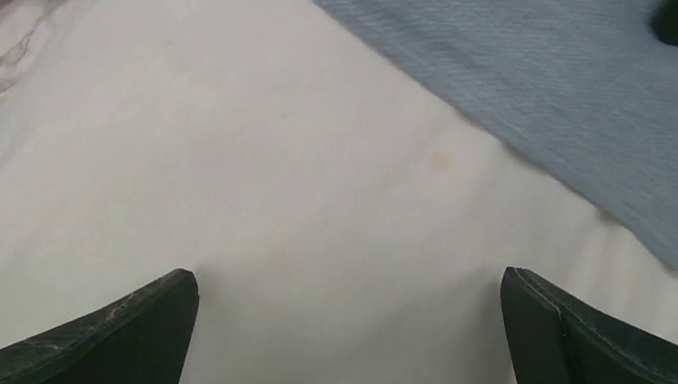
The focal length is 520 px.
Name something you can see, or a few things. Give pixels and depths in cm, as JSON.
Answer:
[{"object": "pillowcase", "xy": [609, 77], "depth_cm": 18.2}]

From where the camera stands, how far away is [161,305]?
0.12m

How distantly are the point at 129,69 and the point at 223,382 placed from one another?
0.350 feet

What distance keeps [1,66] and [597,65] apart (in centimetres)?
42.3

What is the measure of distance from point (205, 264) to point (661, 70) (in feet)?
0.59

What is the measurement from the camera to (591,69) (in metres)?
0.18

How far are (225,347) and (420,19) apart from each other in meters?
0.12

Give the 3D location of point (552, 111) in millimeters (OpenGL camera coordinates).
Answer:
(73, 28, -173)

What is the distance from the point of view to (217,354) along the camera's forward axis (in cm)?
15.3

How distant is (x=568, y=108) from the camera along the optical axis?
0.17 m

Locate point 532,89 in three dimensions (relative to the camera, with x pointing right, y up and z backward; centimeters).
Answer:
(6.6, 3.5, -17.3)

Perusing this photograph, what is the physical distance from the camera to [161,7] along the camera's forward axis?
184 millimetres

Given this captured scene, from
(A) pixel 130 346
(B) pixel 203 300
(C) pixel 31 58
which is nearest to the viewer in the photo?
(A) pixel 130 346

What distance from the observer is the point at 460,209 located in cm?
15.9

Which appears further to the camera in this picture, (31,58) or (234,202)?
(31,58)

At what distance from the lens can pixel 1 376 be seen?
76mm

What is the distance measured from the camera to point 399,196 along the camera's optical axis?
6.27 inches

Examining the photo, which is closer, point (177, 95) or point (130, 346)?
point (130, 346)
